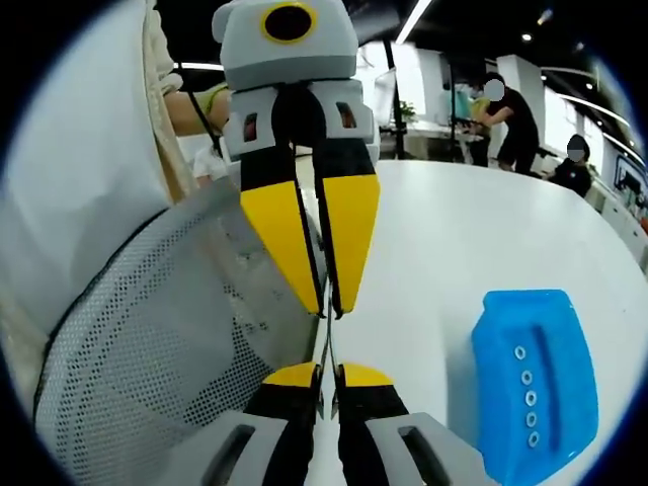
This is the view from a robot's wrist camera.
When you look at this picture and think about how far things are from the camera, which would you say is nearer, pixel (413,155) or pixel (297,282)? Answer in JSON.
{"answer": "pixel (297,282)"}
Give me the direct distance from pixel (297,282) to pixel (351,323). Report lengths in millimeters. Answer in JSON.
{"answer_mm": 150}
From this vantage point, how far off is pixel (178,191), in millimeters? Answer in JSON.
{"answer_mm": 161}
how far is pixel (211,395) from pixel (413,155) in real life
Report lengths in millimeters. Answer in JSON.
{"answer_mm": 3167}
Which object, pixel (211,395) or pixel (351,323), has more distance to the camera? Answer in JSON.
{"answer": "pixel (351,323)"}
how far pixel (385,332) from pixel (178,191)
Report lengths in millimeters. Answer in JSON.
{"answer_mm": 241}
